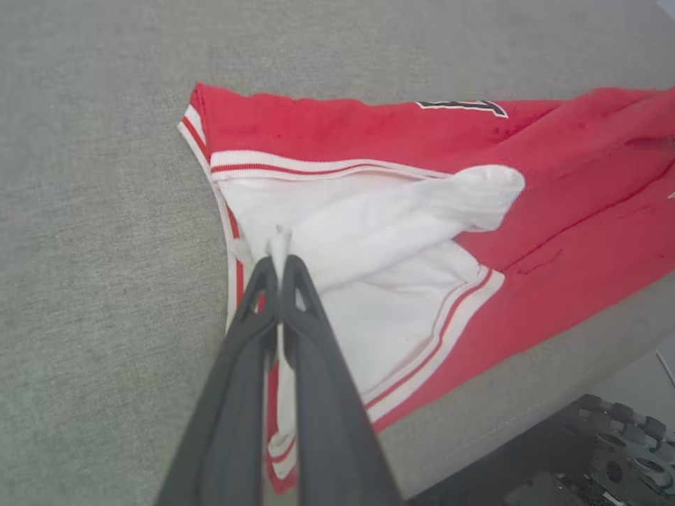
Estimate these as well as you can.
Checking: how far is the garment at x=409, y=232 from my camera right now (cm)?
19 cm.
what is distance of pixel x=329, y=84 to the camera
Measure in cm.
24 cm.
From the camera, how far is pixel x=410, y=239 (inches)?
7 in.
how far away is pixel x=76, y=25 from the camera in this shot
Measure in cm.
20 cm.
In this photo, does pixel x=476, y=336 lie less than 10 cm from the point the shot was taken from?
No.
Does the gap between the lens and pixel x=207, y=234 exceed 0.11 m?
Yes.
